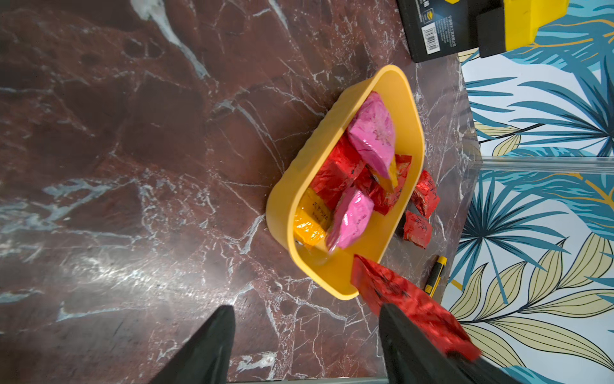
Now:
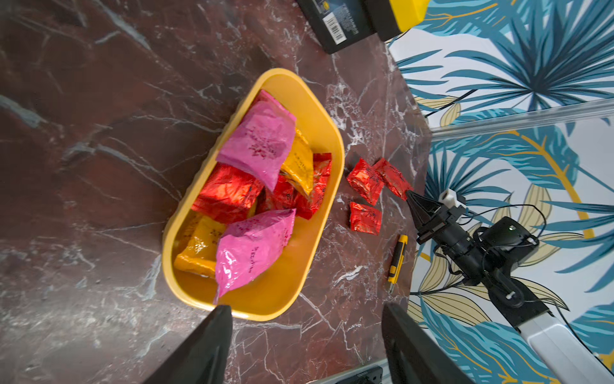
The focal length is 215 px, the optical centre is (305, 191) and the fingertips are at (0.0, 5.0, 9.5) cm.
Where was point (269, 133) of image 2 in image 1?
[381, 123]
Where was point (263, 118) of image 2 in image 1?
[378, 108]
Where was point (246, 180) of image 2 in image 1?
[350, 163]
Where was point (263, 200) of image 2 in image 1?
[350, 186]
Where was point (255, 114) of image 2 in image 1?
[374, 103]
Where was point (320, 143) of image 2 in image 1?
[402, 145]
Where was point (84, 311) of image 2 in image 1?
[200, 250]
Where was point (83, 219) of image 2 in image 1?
[216, 167]
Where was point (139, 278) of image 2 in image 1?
[242, 232]
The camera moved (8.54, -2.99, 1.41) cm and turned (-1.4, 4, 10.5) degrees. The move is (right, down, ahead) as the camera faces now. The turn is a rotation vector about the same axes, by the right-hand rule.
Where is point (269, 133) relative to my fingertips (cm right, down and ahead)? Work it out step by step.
Match in image 1: (381, 123)
Lens distortion: small
With the camera's turn undone = (381, 123) rotated by (1.4, -4, -10.5) degrees = (351, 107)
Shift in x = 351 - 269 = 82 px
Pixels from centre = 351 - 305 = 46 px
Depth = (focal length × move right - pixels from centre × move ahead) / shift = (215 × 8.54 - 46 × 1.41) / 82 = (1836.1 - 64.86) / 82 = 1771.24 / 82 = 21.6 cm
Right of the camera ≈ -3.7 cm
Down from the camera ≈ -5.5 cm
Offset = (right, down, depth) - fingertips = (-3.7, -5.5, 21.6) - (0.0, 5.0, 9.5) = (-3.7, -10.5, 12.1) cm
Would closing now pinch that exact spot? no
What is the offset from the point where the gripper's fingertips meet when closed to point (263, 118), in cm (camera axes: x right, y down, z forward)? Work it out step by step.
Match in image 1: (378, 108)
Lens distortion: small
With the camera's turn undone = (378, 108) rotated by (1.4, -4, -10.5) degrees = (346, 93)
Shift in x = 346 - 263 = 83 px
Pixels from centre = 346 - 305 = 41 px
Depth = (focal length × move right - pixels from centre × move ahead) / shift = (215 × 8.54 - 41 × 1.41) / 83 = (1836.1 - 57.81) / 83 = 1778.29 / 83 = 21.4 cm
Right of the camera ≈ -4.3 cm
Down from the camera ≈ -6.8 cm
Offset = (right, down, depth) - fingertips = (-4.3, -6.8, 21.4) - (0.0, 5.0, 9.5) = (-4.3, -11.8, 11.9) cm
Would closing now pinch that exact spot? no
